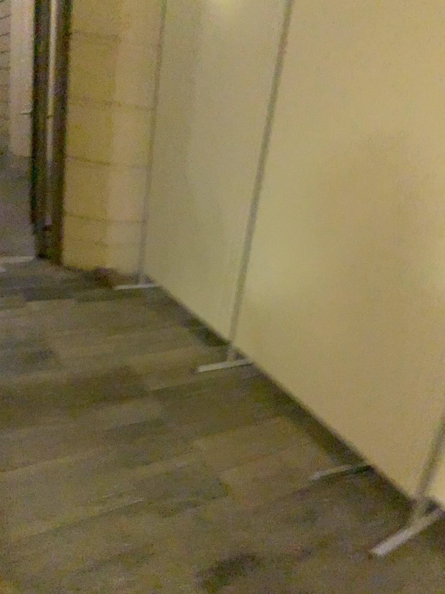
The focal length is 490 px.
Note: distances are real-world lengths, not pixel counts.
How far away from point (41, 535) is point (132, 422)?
0.64 m

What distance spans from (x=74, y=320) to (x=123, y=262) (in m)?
1.00

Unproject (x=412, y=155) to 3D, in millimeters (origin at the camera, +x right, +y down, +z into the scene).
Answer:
(629, -445, 1622)

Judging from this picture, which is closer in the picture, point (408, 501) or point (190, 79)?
point (408, 501)

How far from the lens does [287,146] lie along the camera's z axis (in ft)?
7.12

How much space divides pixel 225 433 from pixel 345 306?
746mm

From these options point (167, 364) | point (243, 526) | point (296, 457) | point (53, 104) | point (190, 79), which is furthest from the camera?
point (53, 104)

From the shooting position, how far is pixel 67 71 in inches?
134

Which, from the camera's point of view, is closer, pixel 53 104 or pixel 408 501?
pixel 408 501

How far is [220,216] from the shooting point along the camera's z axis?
2666 mm

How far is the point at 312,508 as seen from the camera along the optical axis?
176cm

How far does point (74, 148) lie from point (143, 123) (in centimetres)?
54

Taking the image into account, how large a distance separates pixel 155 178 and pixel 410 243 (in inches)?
82.6

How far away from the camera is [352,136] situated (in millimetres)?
1842

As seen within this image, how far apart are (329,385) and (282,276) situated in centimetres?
53

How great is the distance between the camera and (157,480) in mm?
1781

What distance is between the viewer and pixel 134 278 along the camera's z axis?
3740 millimetres

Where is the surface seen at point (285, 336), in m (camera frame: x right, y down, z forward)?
(0.29, 0.21, 2.26)

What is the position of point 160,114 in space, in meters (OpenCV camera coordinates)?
(-0.41, -1.16, 3.23)

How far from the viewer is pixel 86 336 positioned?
276 centimetres

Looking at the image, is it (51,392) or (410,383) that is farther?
(51,392)

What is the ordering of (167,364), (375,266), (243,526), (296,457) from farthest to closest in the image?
(167,364), (296,457), (375,266), (243,526)

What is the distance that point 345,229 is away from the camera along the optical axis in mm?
1902
